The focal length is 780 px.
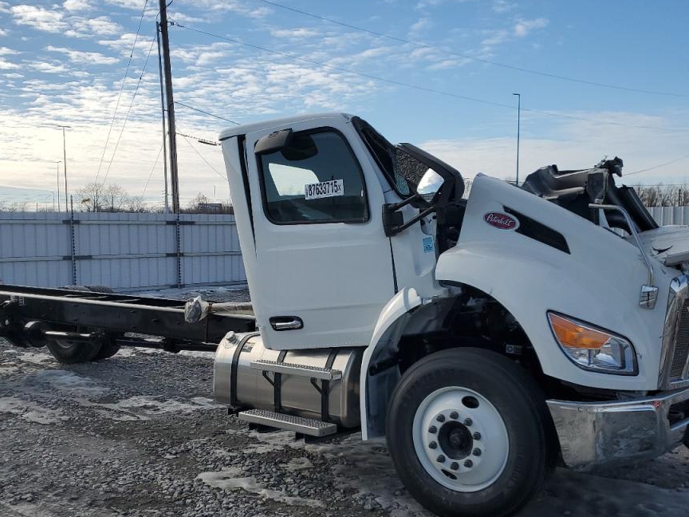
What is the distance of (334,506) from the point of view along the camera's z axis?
4954 mm

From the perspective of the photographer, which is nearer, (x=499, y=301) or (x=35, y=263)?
(x=499, y=301)

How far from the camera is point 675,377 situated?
4409 mm

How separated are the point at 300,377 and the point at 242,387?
1.83 ft

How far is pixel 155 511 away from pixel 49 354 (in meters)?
6.54

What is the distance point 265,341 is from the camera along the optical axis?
18.3 feet

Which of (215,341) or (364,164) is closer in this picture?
(364,164)

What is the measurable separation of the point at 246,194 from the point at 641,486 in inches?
133

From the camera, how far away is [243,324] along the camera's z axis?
6.50m

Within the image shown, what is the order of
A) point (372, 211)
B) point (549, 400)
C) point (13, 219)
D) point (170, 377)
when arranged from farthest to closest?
point (13, 219) > point (170, 377) > point (372, 211) > point (549, 400)

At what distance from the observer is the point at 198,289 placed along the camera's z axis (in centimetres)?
2263

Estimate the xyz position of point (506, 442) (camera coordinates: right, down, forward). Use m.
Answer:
(0.90, 1.02, 4.31)

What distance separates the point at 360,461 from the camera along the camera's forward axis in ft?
19.2

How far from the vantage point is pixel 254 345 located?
5.74 metres

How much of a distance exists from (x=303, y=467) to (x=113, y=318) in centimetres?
296

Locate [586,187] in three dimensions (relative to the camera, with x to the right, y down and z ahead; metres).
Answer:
(1.42, -0.42, 4.63)

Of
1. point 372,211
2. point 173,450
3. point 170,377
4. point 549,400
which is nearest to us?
point 549,400

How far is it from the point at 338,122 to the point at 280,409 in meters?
2.02

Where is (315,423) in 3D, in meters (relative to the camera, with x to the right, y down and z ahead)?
(-0.19, 1.10, 5.16)

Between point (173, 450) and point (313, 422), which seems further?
point (173, 450)

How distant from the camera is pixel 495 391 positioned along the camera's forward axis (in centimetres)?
429

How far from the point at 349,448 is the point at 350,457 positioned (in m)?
0.22

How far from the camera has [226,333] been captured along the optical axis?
6.35 meters
